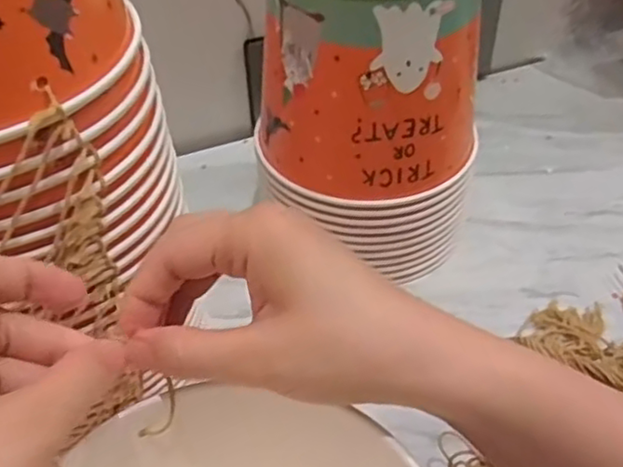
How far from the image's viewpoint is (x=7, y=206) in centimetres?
28.1

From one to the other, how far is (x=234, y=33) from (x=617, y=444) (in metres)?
0.449

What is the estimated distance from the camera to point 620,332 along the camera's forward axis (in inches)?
18.57

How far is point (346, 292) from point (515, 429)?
0.085 metres

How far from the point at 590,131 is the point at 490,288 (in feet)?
0.737

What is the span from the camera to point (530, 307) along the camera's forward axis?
48.8cm

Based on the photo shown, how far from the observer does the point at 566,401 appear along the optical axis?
9.89 inches

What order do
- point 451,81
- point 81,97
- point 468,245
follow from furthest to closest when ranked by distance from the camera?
point 468,245
point 451,81
point 81,97

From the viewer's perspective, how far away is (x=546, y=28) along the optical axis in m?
0.714

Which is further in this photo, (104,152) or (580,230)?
(580,230)

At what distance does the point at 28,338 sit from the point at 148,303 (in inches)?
1.86

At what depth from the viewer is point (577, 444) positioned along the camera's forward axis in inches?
9.88

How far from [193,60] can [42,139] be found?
1.048 ft

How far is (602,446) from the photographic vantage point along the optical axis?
25.1 cm

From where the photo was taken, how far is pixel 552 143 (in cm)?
62.8

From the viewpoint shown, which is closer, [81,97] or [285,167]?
[81,97]

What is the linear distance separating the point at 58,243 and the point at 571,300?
0.364 m

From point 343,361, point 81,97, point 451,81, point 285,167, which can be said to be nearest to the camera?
point 343,361

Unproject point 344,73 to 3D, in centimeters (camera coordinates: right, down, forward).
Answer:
(1.9, -9.4, 40.3)

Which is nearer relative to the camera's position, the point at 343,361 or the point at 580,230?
the point at 343,361

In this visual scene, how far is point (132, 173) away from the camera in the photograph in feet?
1.075

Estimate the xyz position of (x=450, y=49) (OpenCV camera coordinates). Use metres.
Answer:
(0.084, -0.110, 0.410)

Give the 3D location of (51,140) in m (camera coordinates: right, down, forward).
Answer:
(-0.106, -0.038, 0.276)
